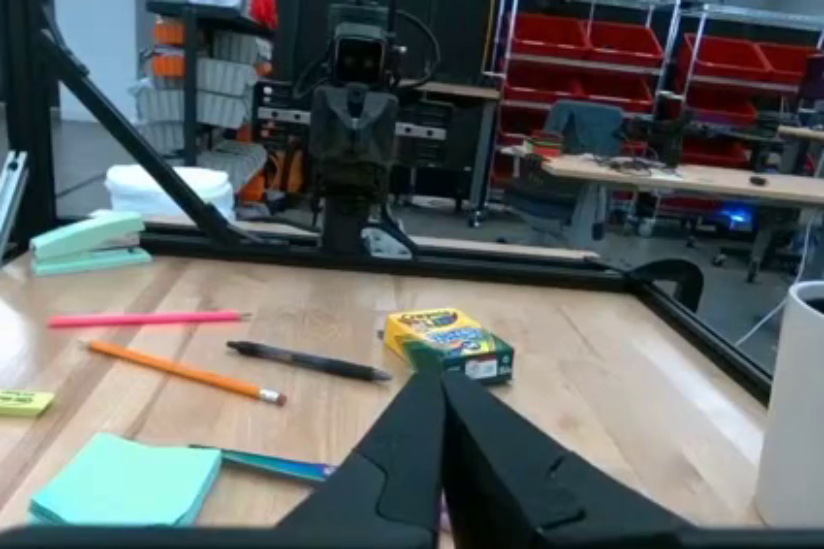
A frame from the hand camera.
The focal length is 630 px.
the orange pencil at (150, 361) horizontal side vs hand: left
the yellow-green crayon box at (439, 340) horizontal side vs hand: right
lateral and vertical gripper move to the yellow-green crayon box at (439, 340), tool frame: right 4.1 cm and down 16.5 cm
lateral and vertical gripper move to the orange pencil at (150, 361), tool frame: left 18.6 cm and down 16.7 cm
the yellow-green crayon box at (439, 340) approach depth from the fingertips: 37.6 cm
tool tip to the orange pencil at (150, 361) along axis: 34.0 cm
